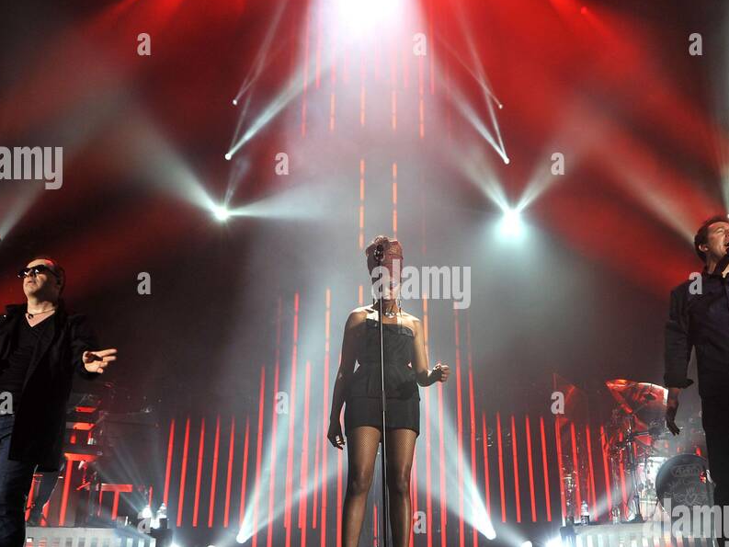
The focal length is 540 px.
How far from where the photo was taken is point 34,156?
280 inches

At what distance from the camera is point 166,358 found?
8415 millimetres

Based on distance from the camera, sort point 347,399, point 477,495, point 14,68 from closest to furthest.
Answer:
point 347,399 < point 14,68 < point 477,495

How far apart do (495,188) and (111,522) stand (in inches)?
286

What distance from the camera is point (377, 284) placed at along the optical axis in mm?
3017

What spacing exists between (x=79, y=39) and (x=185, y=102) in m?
1.40

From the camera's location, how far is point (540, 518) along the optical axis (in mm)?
8304

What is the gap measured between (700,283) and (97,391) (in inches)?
295

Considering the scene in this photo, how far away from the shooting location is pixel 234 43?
8.24m

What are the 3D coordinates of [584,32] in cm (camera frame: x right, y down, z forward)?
(286, -307, 702)

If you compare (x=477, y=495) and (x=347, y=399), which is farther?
(x=477, y=495)

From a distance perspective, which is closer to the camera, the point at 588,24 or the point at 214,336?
the point at 588,24

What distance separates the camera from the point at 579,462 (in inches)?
323

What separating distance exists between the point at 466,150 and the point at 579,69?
2.44 m

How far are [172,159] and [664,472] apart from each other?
7.58 metres

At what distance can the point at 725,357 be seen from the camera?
2.67 metres

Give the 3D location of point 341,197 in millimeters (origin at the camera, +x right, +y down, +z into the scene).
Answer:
(-354, -1291, 9719)

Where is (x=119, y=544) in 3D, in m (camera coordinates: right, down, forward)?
(-2.13, 2.39, 4.75)

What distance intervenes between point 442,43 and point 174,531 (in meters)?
8.18

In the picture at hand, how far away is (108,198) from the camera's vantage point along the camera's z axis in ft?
25.1

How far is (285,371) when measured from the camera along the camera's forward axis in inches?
360

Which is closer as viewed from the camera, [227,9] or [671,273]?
[671,273]

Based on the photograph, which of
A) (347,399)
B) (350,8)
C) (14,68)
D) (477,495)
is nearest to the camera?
(347,399)
